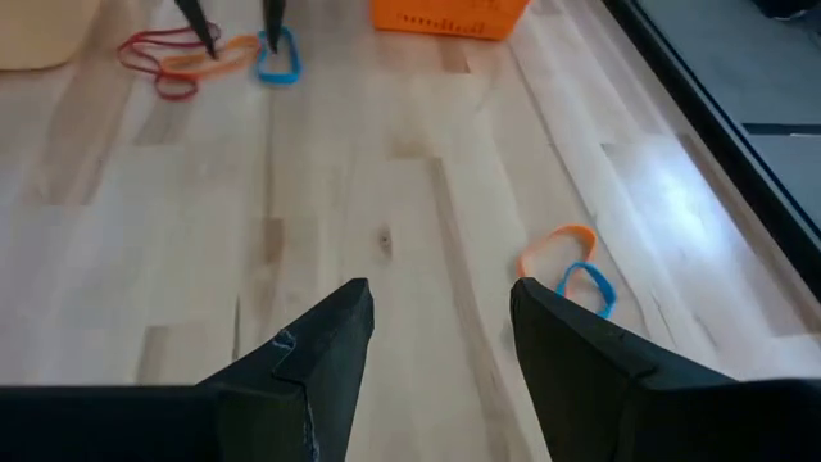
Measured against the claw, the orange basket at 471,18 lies right.
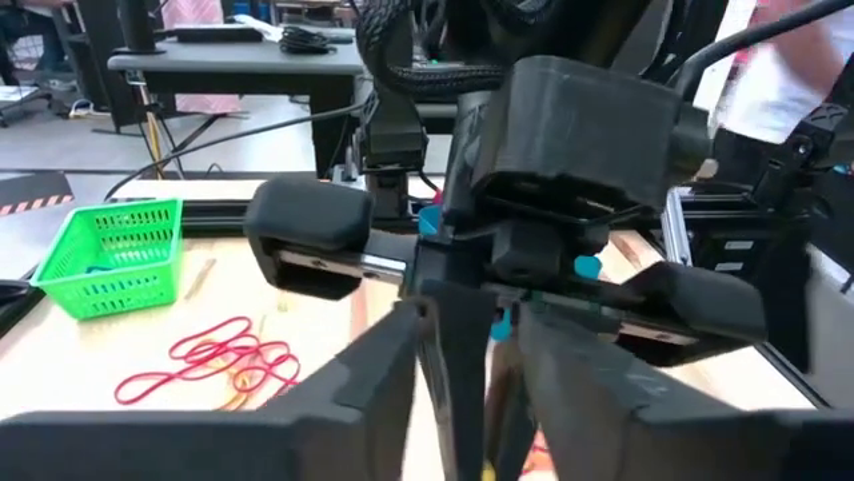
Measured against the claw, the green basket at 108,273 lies left.
